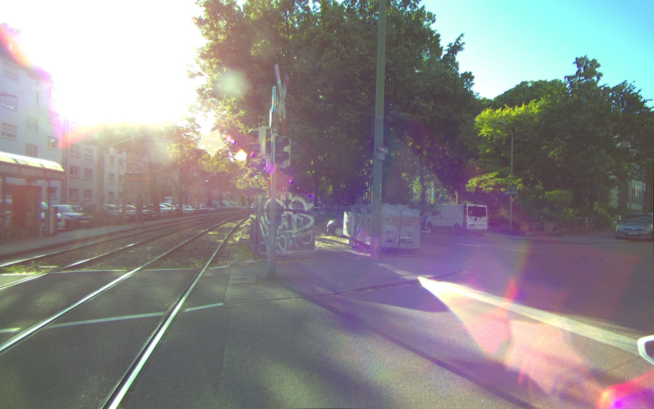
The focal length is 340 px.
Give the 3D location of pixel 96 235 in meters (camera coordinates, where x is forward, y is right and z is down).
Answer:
(13.38, -9.28, 1.10)

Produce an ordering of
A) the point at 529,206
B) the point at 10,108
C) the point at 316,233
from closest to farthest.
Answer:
the point at 316,233
the point at 529,206
the point at 10,108

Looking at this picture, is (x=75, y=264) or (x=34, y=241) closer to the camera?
(x=75, y=264)

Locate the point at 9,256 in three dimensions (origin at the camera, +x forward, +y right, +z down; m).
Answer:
(7.97, -7.62, 1.13)

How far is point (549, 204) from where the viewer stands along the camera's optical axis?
989 inches

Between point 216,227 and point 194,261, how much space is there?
535 inches

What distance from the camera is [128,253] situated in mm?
10110

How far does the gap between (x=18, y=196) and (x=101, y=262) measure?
26.6 ft

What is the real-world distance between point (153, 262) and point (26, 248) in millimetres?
4615

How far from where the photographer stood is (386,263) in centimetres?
832

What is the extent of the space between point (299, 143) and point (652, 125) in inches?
1096

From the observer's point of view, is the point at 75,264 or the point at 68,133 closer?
the point at 75,264

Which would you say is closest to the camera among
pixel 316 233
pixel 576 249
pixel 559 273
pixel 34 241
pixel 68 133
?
pixel 559 273

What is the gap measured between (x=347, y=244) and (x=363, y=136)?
611 centimetres

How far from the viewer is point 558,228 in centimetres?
2116

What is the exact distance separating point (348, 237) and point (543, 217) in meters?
15.8

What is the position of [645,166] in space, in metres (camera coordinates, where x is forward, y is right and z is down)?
(27.75, 26.19, -3.24)

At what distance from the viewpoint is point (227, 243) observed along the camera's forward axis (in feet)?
44.2

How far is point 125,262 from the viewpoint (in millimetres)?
7905

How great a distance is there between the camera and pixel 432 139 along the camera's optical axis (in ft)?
63.3

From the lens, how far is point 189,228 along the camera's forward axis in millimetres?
19746

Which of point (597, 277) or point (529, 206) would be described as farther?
point (529, 206)

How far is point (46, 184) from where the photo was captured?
38426 millimetres
